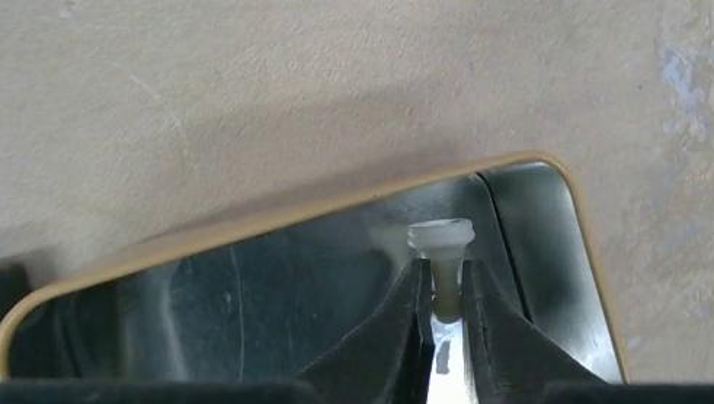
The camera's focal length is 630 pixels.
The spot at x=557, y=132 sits 187 mm from the camera.
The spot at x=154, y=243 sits 162 mm from the camera.
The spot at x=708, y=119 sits 198 mm from the camera.
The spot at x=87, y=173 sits 164 mm from the camera.
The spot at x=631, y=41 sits 193 mm from the camera.
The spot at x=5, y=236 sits 161 mm from the camera.
